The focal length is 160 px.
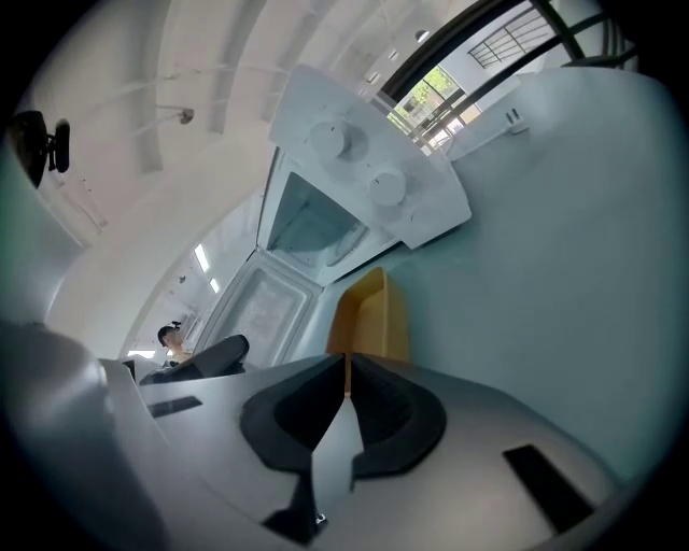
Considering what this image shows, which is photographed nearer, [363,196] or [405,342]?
[405,342]

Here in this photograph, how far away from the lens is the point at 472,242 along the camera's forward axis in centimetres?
16.2

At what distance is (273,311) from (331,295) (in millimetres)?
167

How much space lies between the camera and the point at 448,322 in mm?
143

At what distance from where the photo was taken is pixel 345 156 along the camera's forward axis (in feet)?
0.489

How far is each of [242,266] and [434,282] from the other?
447 millimetres

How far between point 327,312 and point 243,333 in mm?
231

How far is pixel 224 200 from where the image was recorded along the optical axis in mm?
2045

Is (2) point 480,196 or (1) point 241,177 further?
(1) point 241,177

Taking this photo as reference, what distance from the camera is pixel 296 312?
45.4 centimetres

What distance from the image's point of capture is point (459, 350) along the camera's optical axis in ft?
0.387

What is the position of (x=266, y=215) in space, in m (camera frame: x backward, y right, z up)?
(-0.315, -0.171, 0.126)

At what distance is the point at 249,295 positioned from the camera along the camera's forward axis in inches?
15.72

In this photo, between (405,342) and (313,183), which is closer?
(405,342)

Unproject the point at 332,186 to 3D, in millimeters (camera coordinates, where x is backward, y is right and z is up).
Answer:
(-221, -22, 129)

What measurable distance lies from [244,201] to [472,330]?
316.7 cm

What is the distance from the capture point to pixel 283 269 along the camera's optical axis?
17.90 inches

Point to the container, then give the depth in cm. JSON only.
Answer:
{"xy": [373, 319], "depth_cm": 24.1}
